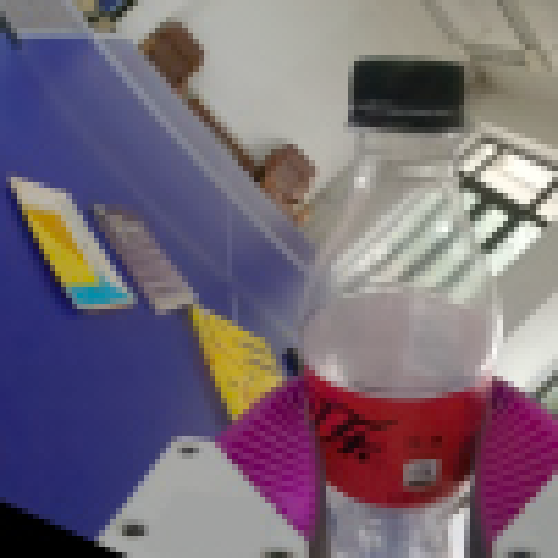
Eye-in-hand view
Less than 1 metre from the camera: is that where pixel (124, 107) is?
Options: Yes | No

No

Camera-to-pixel (207, 24) range?
Options: 2.33 metres | 5.58 metres | 3.60 metres

5.58 metres

Pixel (179, 212) — depth?
Options: 0.53 metres | 1.13 metres | 2.41 metres | 5.15 metres

1.13 metres

how far between pixel (207, 24) and pixel (461, 41)
Options: 2.25 metres | 4.64 metres | 3.23 metres | 6.66 metres

3.23 metres

